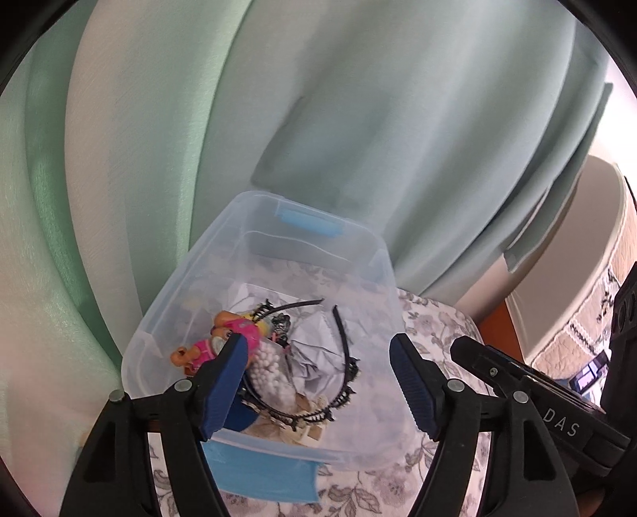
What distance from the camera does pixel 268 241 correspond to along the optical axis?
14.28 inches

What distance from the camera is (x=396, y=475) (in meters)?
0.23

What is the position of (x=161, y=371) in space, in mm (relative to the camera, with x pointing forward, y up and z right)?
(150, -76, -120)

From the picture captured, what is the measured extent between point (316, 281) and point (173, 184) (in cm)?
29.0

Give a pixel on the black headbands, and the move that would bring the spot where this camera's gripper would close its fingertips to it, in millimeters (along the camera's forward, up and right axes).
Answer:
[319, 382], offset (105, -78, 2)

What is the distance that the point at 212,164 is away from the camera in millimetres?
299

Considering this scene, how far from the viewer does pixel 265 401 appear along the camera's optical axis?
188 mm

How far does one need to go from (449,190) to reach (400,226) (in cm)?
11.4

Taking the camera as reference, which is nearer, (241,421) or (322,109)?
(241,421)

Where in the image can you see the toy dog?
(223,342)

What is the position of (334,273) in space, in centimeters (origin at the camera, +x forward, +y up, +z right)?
(39.6, -0.1, 2.8)

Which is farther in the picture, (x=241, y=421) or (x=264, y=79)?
(x=264, y=79)

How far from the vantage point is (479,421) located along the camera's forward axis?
53mm

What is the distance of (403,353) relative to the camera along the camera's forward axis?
9.5 cm

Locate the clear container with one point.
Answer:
(358, 255)

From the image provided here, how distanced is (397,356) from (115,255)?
0.743ft

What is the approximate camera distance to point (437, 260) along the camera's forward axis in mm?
431

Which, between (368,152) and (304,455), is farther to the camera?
(368,152)

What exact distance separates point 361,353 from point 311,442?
0.12 metres

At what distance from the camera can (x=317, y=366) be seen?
223 mm
